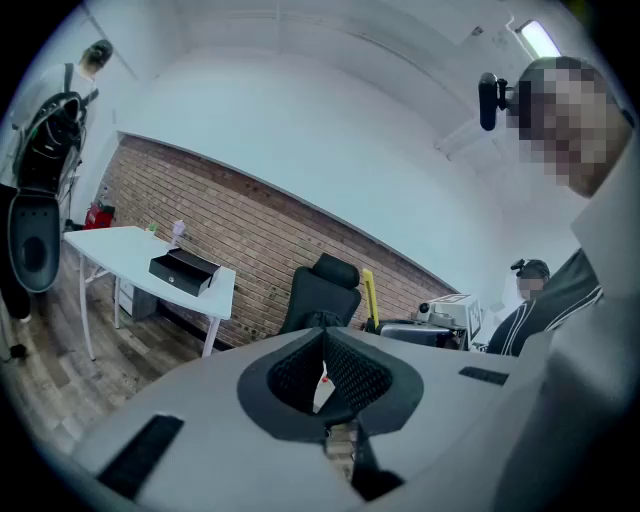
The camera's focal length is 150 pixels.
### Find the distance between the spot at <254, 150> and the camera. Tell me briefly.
The camera sees the spot at <254, 150> at a depth of 919mm.

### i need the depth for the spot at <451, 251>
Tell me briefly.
In this image, the depth of the spot at <451, 251> is roughly 1221mm.

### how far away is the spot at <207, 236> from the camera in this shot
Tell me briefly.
The spot at <207, 236> lies at roughly 1001mm from the camera.

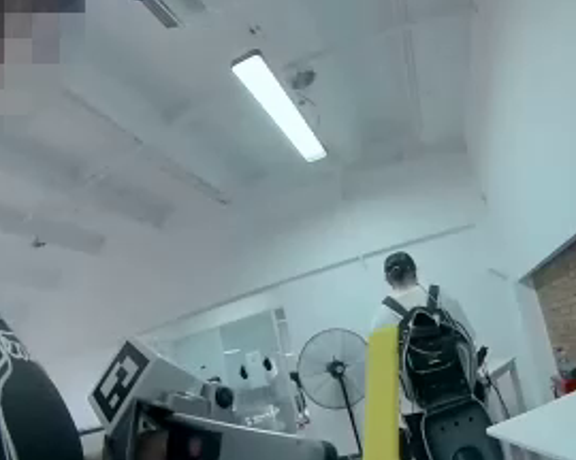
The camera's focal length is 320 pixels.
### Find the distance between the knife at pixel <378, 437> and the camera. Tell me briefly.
The camera sees the knife at pixel <378, 437> at a depth of 95mm.

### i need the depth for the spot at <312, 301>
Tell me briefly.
In this image, the depth of the spot at <312, 301> is roughly 3258mm.

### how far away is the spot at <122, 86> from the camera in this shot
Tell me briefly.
The spot at <122, 86> lies at roughly 2421mm from the camera.

